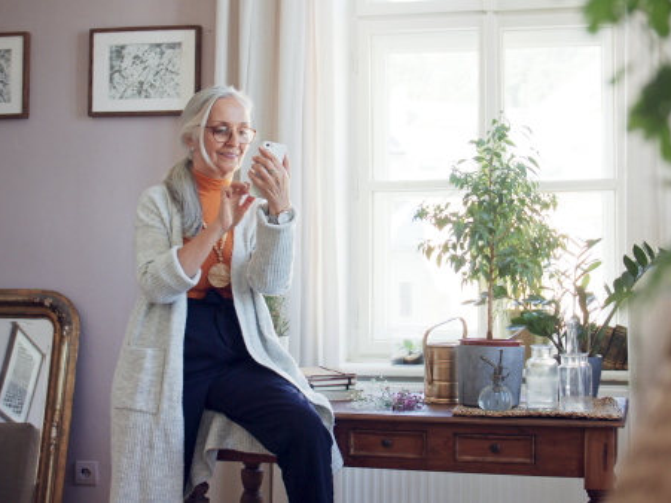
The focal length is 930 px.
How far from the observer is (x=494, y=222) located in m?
2.80

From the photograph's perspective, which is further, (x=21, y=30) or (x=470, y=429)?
(x=21, y=30)

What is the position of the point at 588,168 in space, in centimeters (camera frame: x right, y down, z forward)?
(92, -30, 336)

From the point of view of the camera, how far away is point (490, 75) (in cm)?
338

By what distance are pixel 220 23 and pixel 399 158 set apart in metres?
0.82

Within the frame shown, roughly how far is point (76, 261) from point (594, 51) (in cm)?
207

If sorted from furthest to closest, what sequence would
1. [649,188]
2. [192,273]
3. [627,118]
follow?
[649,188] > [192,273] > [627,118]

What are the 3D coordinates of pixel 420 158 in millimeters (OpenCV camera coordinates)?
(319, -349, 3488)

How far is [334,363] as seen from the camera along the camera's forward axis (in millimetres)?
3138

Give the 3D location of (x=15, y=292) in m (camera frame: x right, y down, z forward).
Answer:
(-1.18, 0.15, 3.47)

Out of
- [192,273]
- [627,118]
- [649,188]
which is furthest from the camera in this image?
[649,188]

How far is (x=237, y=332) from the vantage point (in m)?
2.36

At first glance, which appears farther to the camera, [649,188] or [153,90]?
[153,90]

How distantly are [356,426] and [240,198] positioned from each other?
682 mm

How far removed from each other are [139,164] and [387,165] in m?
0.92

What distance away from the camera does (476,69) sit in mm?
3475

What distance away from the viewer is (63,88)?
11.7 ft

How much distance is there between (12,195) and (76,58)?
576 millimetres

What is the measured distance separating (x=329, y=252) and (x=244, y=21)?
33.7 inches

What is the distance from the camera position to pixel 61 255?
3503mm

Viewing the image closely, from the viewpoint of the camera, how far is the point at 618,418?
2272mm

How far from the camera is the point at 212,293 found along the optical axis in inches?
94.4

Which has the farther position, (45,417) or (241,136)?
(45,417)
